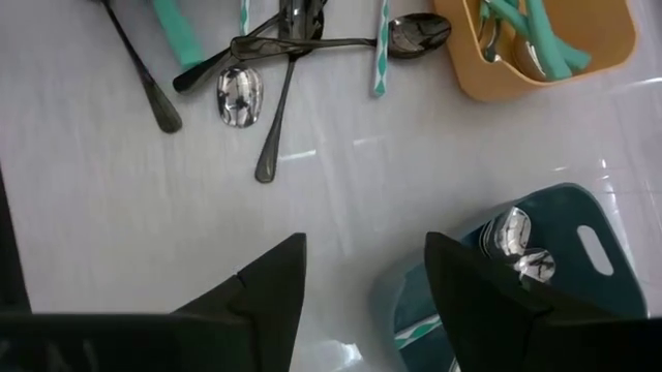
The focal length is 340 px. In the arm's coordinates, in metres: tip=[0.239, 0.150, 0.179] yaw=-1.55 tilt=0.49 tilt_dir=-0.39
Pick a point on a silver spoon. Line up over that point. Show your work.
Silver spoon: pixel (240, 89)
Going straight down, the gripper lands at: (300, 225)
Error right in the image ≈ -0.053 m
Error up in the image ≈ 0.113 m
Image right, in the arm's axes = (cos(yaw), sin(yaw)) = (cos(-1.55), sin(-1.55)) = (0.021, -1.000)
Image up, in the arm's axes = (-sin(yaw), cos(yaw)) = (1.000, 0.021)
Move = error right × image right + error up × image up = -0.053 × (0.021, -1.000) + 0.113 × (1.000, 0.021) = (0.112, 0.055) m
New position = tip + move = (0.239, 0.150) + (0.112, 0.055) = (0.351, 0.205) m
Length of the move = √(0.112² + 0.055²) = 0.125 m
Lined up to begin with (within 0.02 m)? 0.125 ≥ 0.02, so no
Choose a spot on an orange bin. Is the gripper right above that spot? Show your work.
Orange bin: pixel (592, 22)
Going straight down, the gripper lands at: (300, 225)
Error right in the image ≈ 0.269 m
Error up in the image ≈ 0.193 m
Image right, in the arm's axes = (cos(yaw), sin(yaw)) = (cos(-1.55), sin(-1.55)) = (0.021, -1.000)
Image up, in the arm's axes = (-sin(yaw), cos(yaw)) = (1.000, 0.021)
Move = error right × image right + error up × image up = 0.269 × (0.021, -1.000) + 0.193 × (1.000, 0.021) = (0.199, -0.265) m
New position = tip + move = (0.239, 0.150) + (0.199, -0.265) = (0.438, -0.115) m
Length of the move = √(0.199² + (-0.265)²) = 0.331 m
Lined up (within 0.02 m)? 0.331 ≥ 0.02, so no
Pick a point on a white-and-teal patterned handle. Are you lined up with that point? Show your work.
White-and-teal patterned handle: pixel (383, 35)
Going straight down, the gripper lands at: (300, 225)
Error right in the image ≈ 0.075 m
Error up in the image ≈ 0.177 m
Image right, in the arm's axes = (cos(yaw), sin(yaw)) = (cos(-1.55), sin(-1.55)) = (0.021, -1.000)
Image up, in the arm's axes = (-sin(yaw), cos(yaw)) = (1.000, 0.021)
Move = error right × image right + error up × image up = 0.075 × (0.021, -1.000) + 0.177 × (1.000, 0.021) = (0.179, -0.071) m
New position = tip + move = (0.239, 0.150) + (0.179, -0.071) = (0.418, 0.079) m
Length of the move = √(0.179² + (-0.071)²) = 0.193 m
Lined up (within 0.02 m)? 0.193 ≥ 0.02, so no
